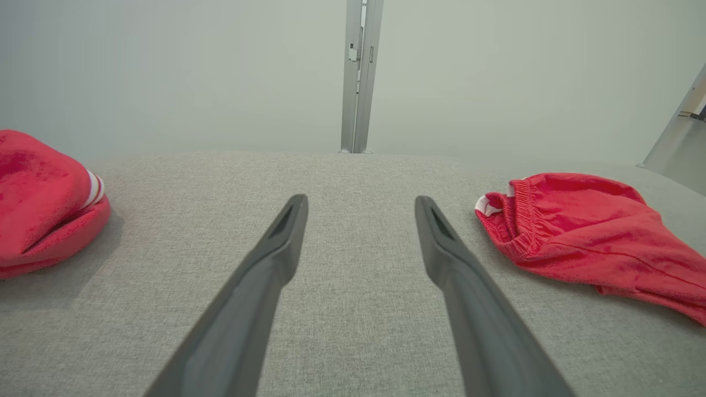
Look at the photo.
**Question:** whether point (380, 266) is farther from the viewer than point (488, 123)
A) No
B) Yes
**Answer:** A)

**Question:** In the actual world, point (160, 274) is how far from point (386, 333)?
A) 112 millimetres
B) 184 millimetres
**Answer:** B)

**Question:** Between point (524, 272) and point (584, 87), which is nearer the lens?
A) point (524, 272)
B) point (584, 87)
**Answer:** A)

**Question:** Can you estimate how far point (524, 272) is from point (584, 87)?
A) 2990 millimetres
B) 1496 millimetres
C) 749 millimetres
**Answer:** C)

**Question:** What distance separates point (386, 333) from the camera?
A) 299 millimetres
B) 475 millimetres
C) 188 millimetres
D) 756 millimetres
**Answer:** C)

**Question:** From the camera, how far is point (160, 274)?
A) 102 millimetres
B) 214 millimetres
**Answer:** B)

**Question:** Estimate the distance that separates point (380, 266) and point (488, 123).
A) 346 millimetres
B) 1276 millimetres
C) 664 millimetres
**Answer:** C)

